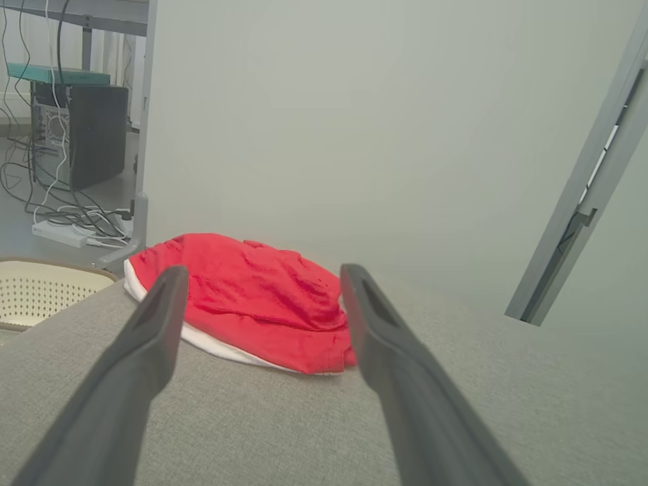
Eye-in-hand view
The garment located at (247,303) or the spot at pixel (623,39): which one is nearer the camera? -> garment located at (247,303)
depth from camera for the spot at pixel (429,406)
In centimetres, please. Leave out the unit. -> 6.6
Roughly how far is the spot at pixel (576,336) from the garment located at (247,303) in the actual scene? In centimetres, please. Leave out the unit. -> 70.7
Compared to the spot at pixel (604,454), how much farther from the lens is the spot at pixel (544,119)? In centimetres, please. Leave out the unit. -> 40.3
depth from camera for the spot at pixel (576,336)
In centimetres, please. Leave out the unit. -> 78.5
